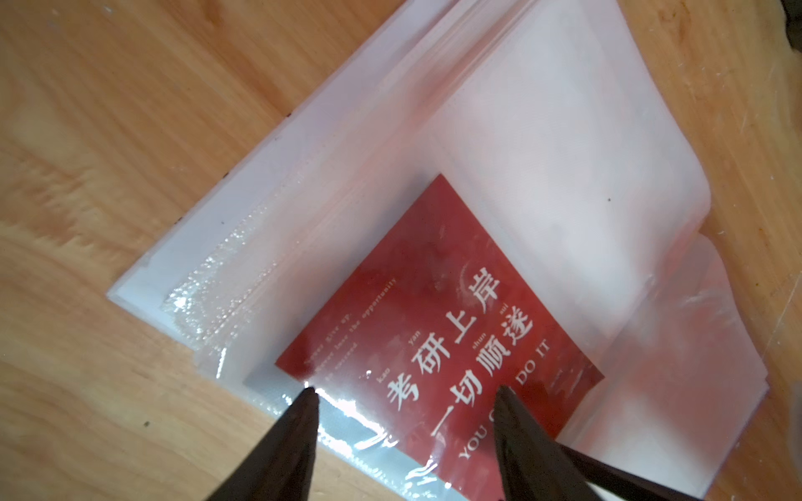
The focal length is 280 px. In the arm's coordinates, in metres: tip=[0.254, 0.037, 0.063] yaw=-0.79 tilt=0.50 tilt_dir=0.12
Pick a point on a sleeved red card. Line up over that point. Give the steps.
Sleeved red card: pixel (435, 327)
Going straight down, the gripper lands at: (380, 361)
Gap right in the image ≈ 0.026 m
Gap up in the image ≈ 0.011 m
Image right, in the arm's axes = (cos(yaw), sin(yaw)) = (cos(-0.79), sin(-0.79)) = (0.704, -0.710)
Image up, in the arm's axes = (-sin(yaw), cos(yaw)) = (0.710, 0.704)
Move = gap right × image right + gap up × image up = 0.026 × (0.704, -0.710) + 0.011 × (0.710, 0.704) = (0.026, -0.011) m
Target = tip + move = (0.254, 0.037) + (0.026, -0.011) = (0.280, 0.026) m
Length of the move = √(0.026² + (-0.011)²) = 0.028 m
Lined up before the move (within 0.02 m)? 0.028 ≥ 0.02, so no
